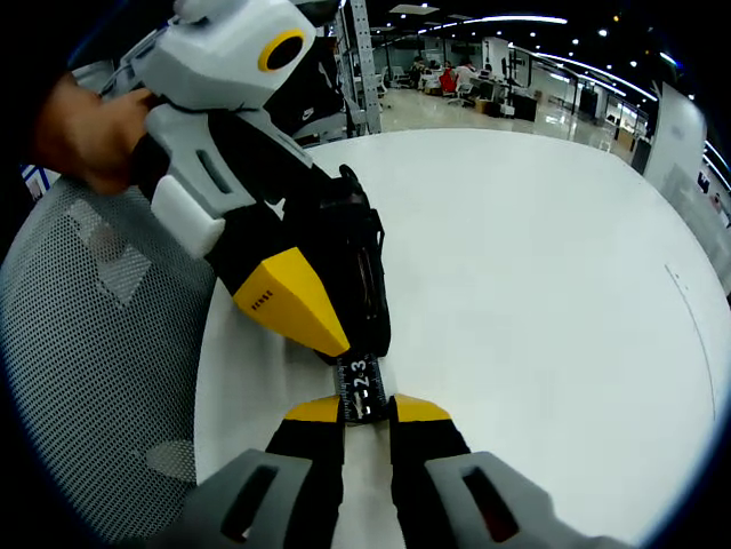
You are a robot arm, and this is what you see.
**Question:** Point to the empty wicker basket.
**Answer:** not found

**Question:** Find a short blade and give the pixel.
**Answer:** (360,383)

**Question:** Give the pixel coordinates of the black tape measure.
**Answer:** (356,269)

